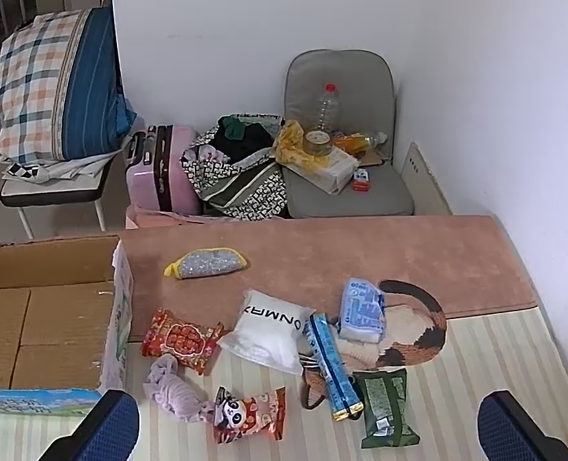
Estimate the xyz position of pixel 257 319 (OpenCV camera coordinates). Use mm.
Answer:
(-39, 127, 574)

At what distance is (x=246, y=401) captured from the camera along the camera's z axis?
49.4 centimetres

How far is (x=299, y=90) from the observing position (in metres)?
1.33

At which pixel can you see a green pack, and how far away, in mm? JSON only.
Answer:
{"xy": [384, 407], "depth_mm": 504}

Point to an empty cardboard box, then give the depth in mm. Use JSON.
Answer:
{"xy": [21, 318], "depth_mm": 584}

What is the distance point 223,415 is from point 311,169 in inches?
35.68

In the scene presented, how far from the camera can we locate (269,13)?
3.836ft

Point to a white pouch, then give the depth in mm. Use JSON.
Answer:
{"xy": [269, 331], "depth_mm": 562}

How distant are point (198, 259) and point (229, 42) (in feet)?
2.88

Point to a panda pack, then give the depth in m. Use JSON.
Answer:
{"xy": [249, 413], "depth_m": 0.485}

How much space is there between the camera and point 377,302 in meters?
0.63

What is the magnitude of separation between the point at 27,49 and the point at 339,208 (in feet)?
4.11

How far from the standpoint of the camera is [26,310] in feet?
1.96

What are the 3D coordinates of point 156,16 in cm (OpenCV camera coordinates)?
(-41.1, -69.2, 112.8)

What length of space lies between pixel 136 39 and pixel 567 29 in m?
1.20

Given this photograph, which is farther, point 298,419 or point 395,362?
point 395,362

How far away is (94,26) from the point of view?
3.991 ft

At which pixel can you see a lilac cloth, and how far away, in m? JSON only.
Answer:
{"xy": [173, 393], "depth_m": 0.496}

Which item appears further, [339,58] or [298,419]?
[339,58]

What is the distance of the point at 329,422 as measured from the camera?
1.707ft

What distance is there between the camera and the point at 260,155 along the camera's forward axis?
4.472ft
